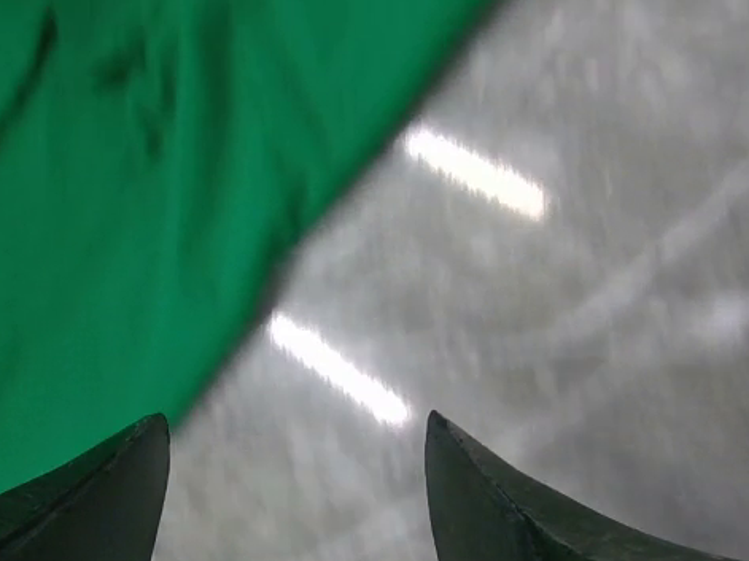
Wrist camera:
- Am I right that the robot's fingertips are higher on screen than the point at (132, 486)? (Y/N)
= Y
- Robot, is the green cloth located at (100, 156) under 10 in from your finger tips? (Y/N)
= Y
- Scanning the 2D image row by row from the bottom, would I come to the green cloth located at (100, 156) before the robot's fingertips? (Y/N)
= N
